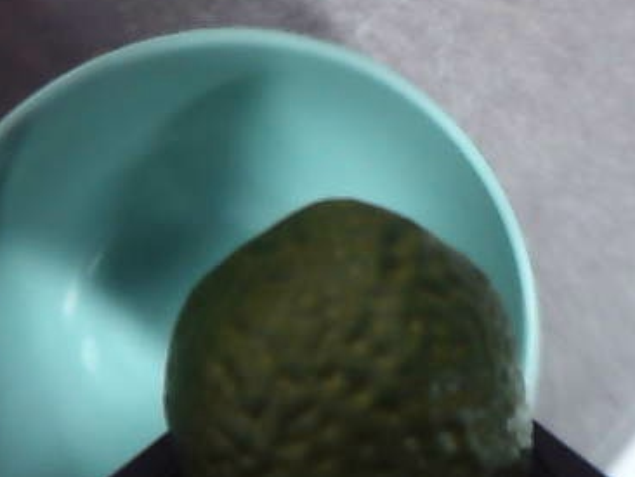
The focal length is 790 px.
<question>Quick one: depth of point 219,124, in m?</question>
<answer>0.177 m</answer>
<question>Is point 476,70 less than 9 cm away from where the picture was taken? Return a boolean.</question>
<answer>False</answer>
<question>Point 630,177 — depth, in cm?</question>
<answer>23.8 cm</answer>
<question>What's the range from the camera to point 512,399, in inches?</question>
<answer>3.7 in</answer>
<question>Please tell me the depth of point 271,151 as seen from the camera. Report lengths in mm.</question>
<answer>184 mm</answer>
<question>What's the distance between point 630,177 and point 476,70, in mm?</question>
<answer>61 mm</answer>
